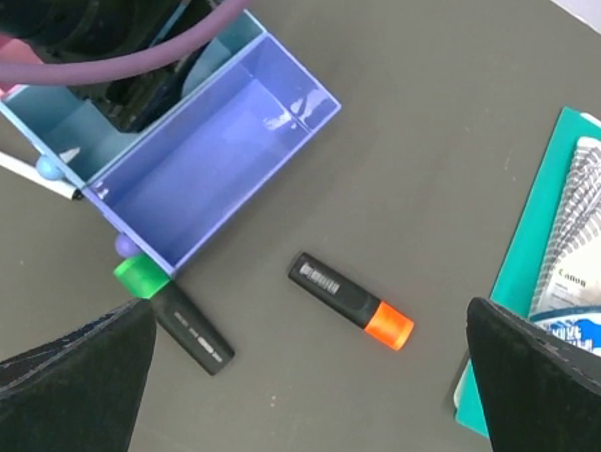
Question: distance camera the green-capped highlighter seen at [174, 310]
Answer: Approximately 38.5 centimetres

Question: distance camera pixel [146, 248]
Answer: Approximately 34.8 centimetres

Question: distance camera pixel [155, 293]
Answer: Approximately 38.5 centimetres

Question: distance camera the orange-capped highlighter seen at [349, 302]
Answer: Approximately 40.6 centimetres

Question: distance camera the pen seen at [3, 157]
Answer: Approximately 38.8 centimetres

Question: distance camera pixel [246, 157]
Answer: Approximately 42.1 centimetres

Question: Identify whichever of pixel [497, 92] and pixel [12, 298] lies farther from the camera.
Answer: Pixel [497, 92]

Question: Let me know whether pixel [470, 396] is farther from the camera than 30 centimetres.
Answer: Yes

